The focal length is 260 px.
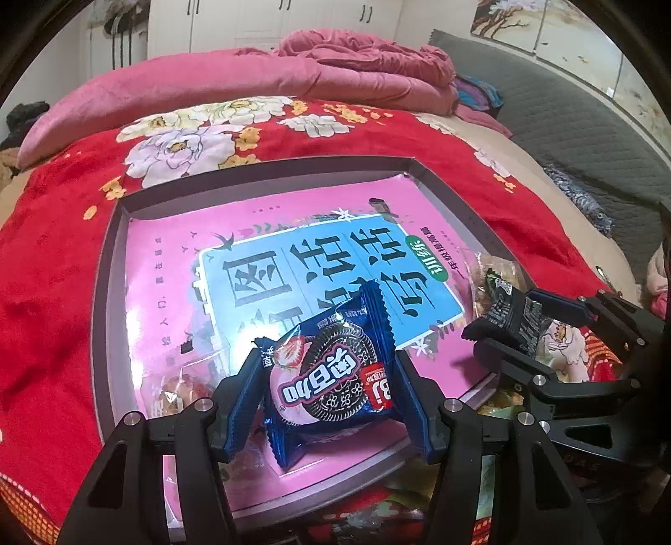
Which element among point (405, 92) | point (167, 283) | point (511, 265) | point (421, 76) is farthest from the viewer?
point (421, 76)

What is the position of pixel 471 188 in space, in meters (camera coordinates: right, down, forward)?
(0.188, -0.132, 0.292)

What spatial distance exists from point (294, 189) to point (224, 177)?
0.066m

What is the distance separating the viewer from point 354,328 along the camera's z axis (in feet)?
0.354

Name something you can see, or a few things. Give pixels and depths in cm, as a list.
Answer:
- tray (107, 294): 11.5 cm
- blue cookie packet (331, 377): 9.9 cm

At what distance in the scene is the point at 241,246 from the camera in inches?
7.00

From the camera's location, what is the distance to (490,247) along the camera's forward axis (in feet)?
0.684

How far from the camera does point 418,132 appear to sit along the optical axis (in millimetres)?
381

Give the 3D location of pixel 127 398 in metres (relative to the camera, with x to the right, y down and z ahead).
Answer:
(-0.109, 0.059, 0.097)

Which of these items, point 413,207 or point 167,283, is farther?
point 413,207

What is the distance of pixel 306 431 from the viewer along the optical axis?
0.307ft

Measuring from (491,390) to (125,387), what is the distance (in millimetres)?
201

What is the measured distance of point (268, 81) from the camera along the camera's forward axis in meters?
0.406

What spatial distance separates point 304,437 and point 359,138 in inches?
13.04

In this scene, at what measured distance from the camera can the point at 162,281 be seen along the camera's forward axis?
147 millimetres

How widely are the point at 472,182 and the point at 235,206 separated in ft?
1.023

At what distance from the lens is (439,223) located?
236mm

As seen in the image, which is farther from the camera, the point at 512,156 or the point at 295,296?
the point at 512,156
